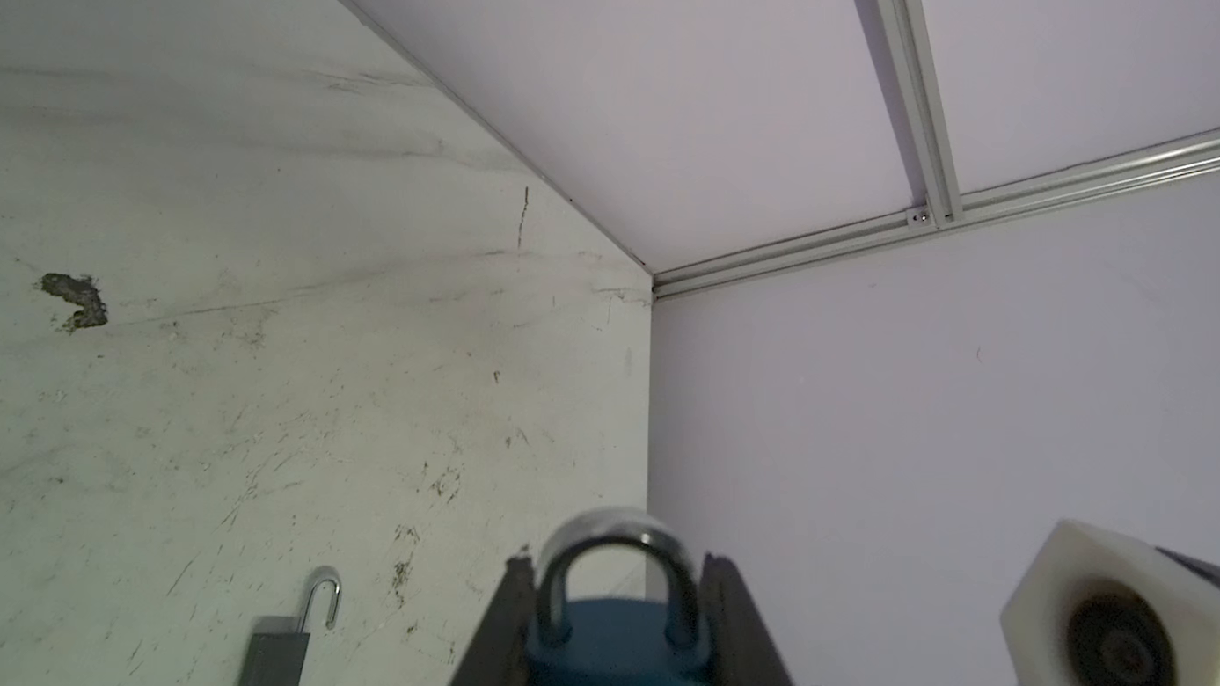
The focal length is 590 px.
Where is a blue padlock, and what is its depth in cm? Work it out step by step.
Location: (618, 657)
Edges: (527, 651), (710, 653)
Apparent size = √((710 - 527)² + (653 - 651)²) = 183 px
True size ≈ 2.4 cm
Depth = focal length × true size / apparent size = 590 × 2.4 / 183 = 7.7 cm
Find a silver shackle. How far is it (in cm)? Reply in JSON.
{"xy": [631, 533], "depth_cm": 7.6}
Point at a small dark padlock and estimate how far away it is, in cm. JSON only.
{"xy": [273, 665], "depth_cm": 33.1}
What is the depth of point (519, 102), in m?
0.604
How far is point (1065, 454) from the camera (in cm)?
58.3
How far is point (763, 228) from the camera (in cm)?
78.5
